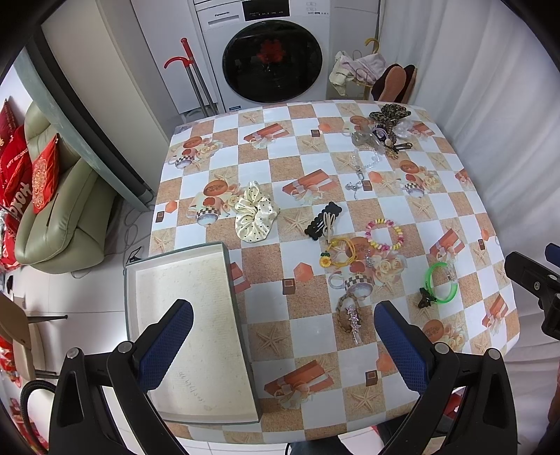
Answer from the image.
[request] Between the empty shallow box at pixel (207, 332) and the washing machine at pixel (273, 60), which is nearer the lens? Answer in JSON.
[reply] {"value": "empty shallow box"}
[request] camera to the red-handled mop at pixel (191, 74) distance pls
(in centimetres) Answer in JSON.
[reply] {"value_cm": 62.2}
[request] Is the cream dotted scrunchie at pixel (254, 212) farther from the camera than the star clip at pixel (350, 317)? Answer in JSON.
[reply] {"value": true}
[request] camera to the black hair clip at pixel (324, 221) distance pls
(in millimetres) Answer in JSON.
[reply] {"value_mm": 364}
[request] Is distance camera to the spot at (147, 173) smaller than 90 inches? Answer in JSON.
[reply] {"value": true}
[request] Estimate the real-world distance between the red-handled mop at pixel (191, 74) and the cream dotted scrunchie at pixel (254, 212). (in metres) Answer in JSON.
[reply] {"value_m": 0.738}
